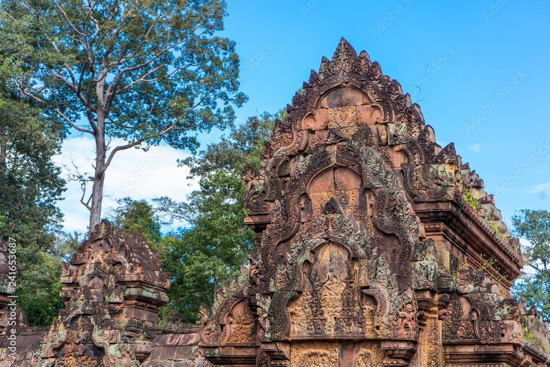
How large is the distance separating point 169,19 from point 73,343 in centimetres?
2015

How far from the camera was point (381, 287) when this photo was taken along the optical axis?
25.0ft

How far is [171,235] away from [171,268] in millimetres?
6440

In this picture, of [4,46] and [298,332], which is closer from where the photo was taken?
[298,332]

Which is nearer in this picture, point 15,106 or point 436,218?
point 436,218

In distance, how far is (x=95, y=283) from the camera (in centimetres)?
1193

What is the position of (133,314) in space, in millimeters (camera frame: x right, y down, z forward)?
(-2347, 2169, 11555)

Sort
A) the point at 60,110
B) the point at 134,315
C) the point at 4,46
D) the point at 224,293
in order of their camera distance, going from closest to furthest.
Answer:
the point at 224,293
the point at 134,315
the point at 4,46
the point at 60,110

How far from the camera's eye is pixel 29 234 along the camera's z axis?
2552 centimetres

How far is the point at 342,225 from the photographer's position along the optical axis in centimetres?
804

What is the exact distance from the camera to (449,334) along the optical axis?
8.03 m

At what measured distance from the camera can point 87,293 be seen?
11680mm

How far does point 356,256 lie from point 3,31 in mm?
21676

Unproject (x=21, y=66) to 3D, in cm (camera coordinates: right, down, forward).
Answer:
(-1014, -466, 2786)

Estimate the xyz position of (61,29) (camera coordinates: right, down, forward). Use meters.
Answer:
(-8.99, -6.46, 29.33)

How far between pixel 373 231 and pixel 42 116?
2340cm

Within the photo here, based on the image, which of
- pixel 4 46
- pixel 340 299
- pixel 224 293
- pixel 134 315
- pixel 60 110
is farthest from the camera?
pixel 60 110

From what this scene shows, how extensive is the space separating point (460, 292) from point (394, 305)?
1.03 meters

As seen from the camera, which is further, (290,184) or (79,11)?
(79,11)

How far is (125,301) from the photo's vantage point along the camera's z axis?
11.6 meters

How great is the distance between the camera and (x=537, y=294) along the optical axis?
29609 millimetres

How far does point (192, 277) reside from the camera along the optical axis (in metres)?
26.2

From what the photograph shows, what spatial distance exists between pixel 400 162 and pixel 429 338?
7.44 ft
